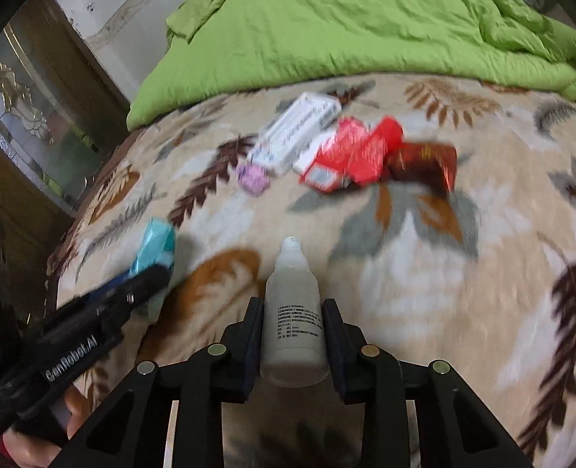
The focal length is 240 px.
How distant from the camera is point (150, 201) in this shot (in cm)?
28.6

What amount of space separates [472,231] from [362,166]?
9.3cm

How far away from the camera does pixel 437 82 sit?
0.816ft

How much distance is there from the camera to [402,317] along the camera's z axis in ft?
0.399

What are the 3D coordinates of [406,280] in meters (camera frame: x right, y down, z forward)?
(0.074, 0.029, 0.134)

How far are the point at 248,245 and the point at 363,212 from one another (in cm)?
9.6

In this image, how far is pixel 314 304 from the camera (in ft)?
0.348

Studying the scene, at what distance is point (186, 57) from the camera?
40.9 cm

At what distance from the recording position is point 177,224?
0.245 m

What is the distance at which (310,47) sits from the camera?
32.4 cm

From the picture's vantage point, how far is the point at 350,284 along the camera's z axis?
146mm

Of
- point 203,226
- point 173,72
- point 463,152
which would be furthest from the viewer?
point 173,72

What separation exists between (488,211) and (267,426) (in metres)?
0.208

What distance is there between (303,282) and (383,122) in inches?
5.67

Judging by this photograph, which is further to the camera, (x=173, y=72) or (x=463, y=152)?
(x=173, y=72)

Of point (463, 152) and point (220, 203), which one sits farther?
point (220, 203)

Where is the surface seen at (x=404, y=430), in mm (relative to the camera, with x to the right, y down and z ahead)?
(29, 48, 39)

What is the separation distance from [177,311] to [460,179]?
0.847 feet

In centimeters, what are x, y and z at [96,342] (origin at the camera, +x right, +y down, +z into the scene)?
(-8.8, 4.8, 7.4)

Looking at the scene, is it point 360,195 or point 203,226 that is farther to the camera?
point 203,226

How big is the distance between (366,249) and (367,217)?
2.8cm

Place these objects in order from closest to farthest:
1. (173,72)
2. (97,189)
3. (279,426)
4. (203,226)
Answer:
(279,426) → (203,226) → (173,72) → (97,189)

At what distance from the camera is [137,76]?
2.610ft
